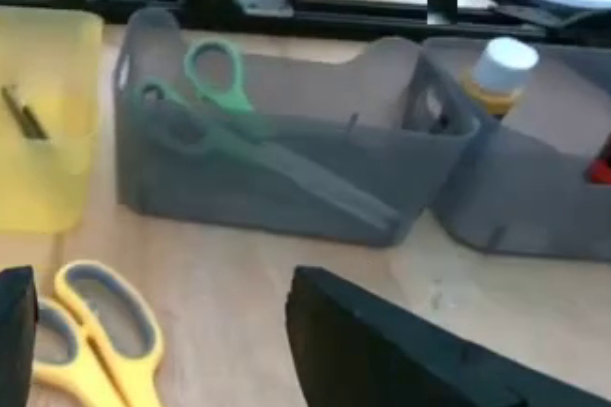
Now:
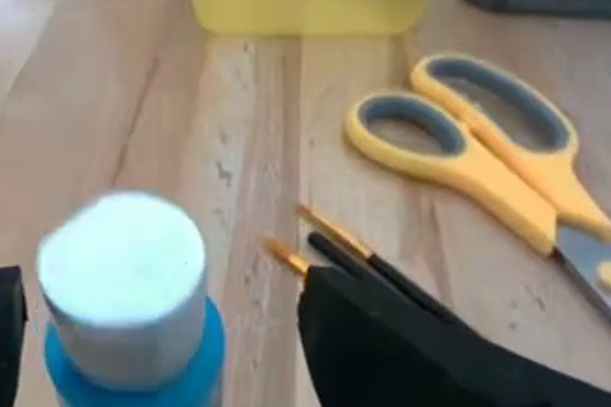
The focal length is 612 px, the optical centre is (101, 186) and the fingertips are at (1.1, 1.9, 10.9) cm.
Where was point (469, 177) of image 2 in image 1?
[74, 383]
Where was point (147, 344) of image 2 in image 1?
out of view
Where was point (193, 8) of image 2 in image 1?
out of view
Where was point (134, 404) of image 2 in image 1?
out of view
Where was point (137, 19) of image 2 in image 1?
out of view
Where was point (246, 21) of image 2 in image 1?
out of view
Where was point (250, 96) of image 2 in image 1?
out of view
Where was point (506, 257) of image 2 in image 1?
out of view
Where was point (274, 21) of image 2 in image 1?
out of view
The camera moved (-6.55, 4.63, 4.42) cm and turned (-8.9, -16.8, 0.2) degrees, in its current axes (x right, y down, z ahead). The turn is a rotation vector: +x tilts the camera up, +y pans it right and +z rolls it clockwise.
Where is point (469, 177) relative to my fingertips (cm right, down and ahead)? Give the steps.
In image 1: (74, 383)
Lens distortion: small
Corrected for the turn = (74, 383) rotated by (8.9, 16.8, -0.2) degrees = (255, 286)
Parallax in x = 255 - 469 = -214 px
Pixels from centre = 255 - 101 = 154 px
Depth = (focal length * move right - pixels from centre * move ahead) / parallax = (612 * (-6.55) - 154 * 4.42) / (-214) = (-4008.6 - 680.68) / (-214) = -4689.28 / (-214) = 21.9 cm
Right of the camera = (x - centre x) * depth / focal length = (469 - 101) * 21.9 / 612 = 13.2 cm
Down from the camera = (y - centre y) * depth / focal length = (177 - 186) * 21.9 / 612 = -0.3 cm
Offset = (right, down, depth) - fingertips = (13.2, -0.3, 21.9) - (1.1, 1.9, 10.9) = (12.1, -2.2, 11.0) cm
Between the fingers? no
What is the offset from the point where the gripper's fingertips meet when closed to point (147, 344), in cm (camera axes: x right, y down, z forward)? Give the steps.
In image 1: out of view, so can't triangulate
Depth: about 9.2 cm
Right of the camera = (x - centre x) * depth / focal length = (147 - 101) * 9.2 / 612 = 0.7 cm
Down from the camera = (y - centre y) * depth / focal length = (344 - 186) * 9.2 / 612 = 2.4 cm
Offset = (right, down, depth) - fingertips = (0.7, 2.4, 9.2) - (1.1, 1.9, 10.9) = (-0.4, 0.5, -1.7) cm
Between the fingers? yes
